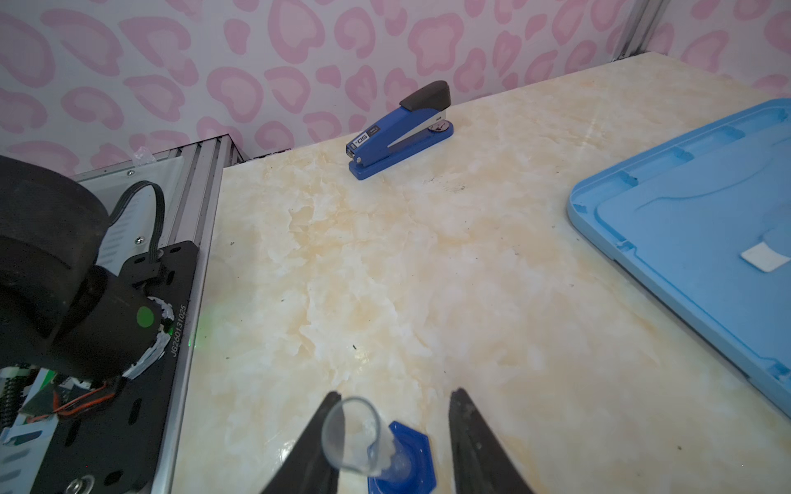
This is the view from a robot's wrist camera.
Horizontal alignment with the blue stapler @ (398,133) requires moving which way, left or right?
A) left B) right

B

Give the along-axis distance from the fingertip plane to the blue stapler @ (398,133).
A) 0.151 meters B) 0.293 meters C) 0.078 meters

B

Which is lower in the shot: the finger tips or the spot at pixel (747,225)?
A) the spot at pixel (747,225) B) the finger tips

B

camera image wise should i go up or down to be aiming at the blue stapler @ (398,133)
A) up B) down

A

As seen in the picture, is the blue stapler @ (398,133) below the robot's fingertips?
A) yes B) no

B

